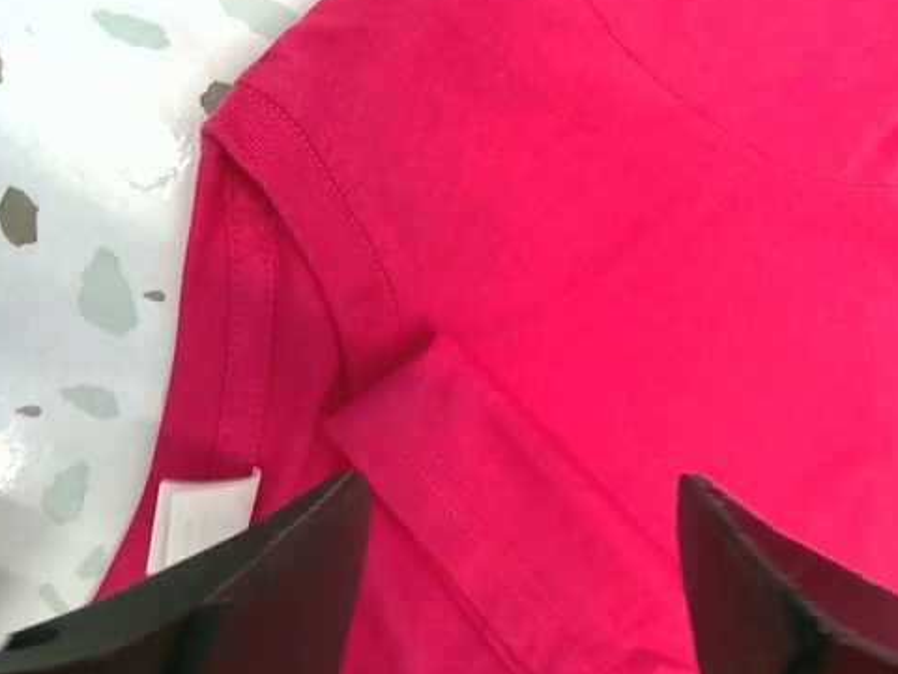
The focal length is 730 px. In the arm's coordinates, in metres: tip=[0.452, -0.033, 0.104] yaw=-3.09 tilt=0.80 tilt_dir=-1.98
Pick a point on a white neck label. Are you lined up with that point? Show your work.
White neck label: pixel (202, 521)
Spot straight below the gripper: (414, 410)
Gap right in the picture ≈ -0.060 m
Gap up in the picture ≈ -0.022 m
Picture right, in the arm's axes = (cos(yaw), sin(yaw)) = (cos(-3.09), sin(-3.09)) = (-0.999, -0.052)
Picture up, in the arm's axes = (-sin(yaw), cos(yaw)) = (0.052, -0.999)
Move = gap right × picture right + gap up × picture up = -0.060 × (-0.999, -0.052) + (-0.022) × (0.052, -0.999) = (0.059, 0.025) m
Goal = tip + move = (0.452, -0.033) + (0.059, 0.025) = (0.511, -0.008) m
Distance to move = √(0.059² + 0.025²) = 0.064 m
Lined up (within 0.02 m)? 0.064 ≥ 0.02, so no
